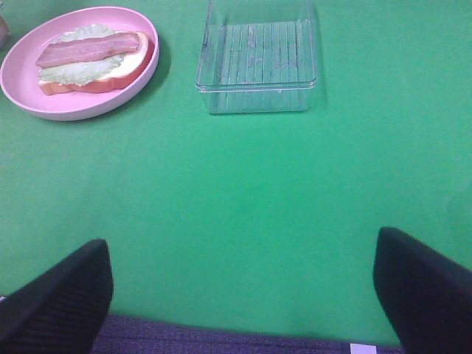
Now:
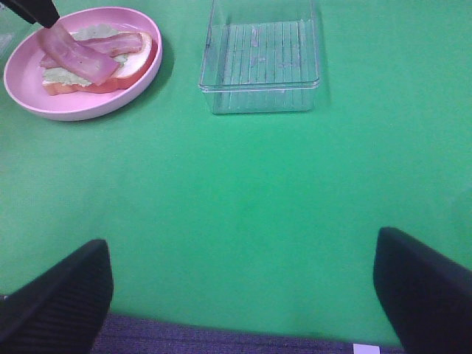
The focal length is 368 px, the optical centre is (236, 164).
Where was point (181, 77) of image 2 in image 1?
[178, 77]
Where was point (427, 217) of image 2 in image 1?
[424, 217]
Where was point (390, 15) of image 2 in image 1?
[387, 15]
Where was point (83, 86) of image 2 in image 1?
[79, 86]
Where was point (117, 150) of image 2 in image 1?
[114, 150]
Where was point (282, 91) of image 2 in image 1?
[279, 91]
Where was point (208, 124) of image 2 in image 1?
[205, 124]
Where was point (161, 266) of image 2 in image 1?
[158, 267]
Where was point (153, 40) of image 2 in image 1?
[150, 40]
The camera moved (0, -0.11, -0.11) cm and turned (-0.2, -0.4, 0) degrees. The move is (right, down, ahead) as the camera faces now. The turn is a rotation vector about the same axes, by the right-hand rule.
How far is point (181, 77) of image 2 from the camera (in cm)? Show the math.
Match in image 1: (178, 77)
Lens distortion: small
Without the rotation = (178, 77) rotated by (0.2, 0.4, 0) degrees = (181, 76)
Shift in y = 76 - 77 = -1 px, too small to triangulate
Depth by eye ≈ 48.4 cm
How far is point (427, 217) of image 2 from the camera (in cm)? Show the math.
Match in image 1: (424, 217)
Lens distortion: small
Without the rotation = (424, 217) rotated by (0.2, 0.4, 0) degrees = (427, 216)
Shift in y = 216 - 217 = -1 px, too small to triangulate
Depth by eye ≈ 34.1 cm
